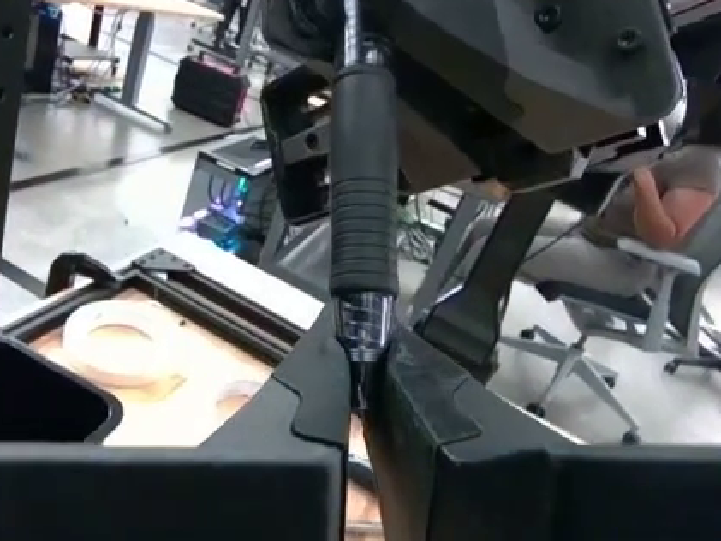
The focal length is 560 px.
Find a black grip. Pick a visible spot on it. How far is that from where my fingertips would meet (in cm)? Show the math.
Where the fingertips would meet: pixel (358, 334), depth ≈ 11.0 cm
Black grip: pixel (362, 122), depth ≈ 9.8 cm
Ahead = object depth - fingertip depth = 9.8 - 11.0 = -1.2 cm
Right of the fingertips ≈ 0.0 cm
Down from the fingertips ≈ -3.9 cm
Distance = √(ahead² + right² + down²) = √((-1.2)² + 0.0² + (-3.9)²) = 4.1 cm
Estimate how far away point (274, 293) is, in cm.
77.2
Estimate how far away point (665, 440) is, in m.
2.359
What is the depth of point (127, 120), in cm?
378.8
